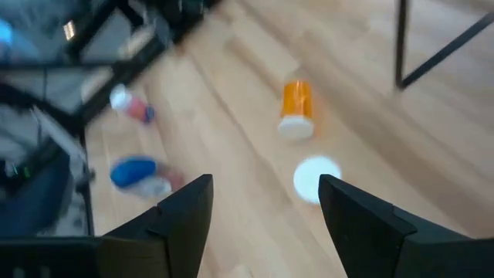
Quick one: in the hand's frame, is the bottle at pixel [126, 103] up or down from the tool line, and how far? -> 3.9cm down.
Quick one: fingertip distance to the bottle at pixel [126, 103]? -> Around 42.1cm.
